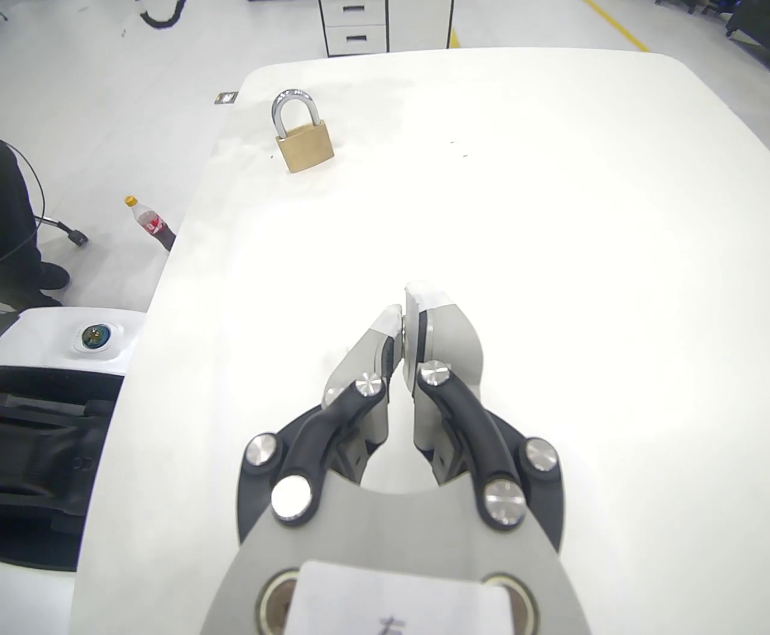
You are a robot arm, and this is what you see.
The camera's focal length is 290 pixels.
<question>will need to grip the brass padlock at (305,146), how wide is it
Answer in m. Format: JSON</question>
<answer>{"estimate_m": 0.041}</answer>
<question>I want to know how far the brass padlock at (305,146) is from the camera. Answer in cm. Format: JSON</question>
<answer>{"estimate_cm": 25.3}</answer>
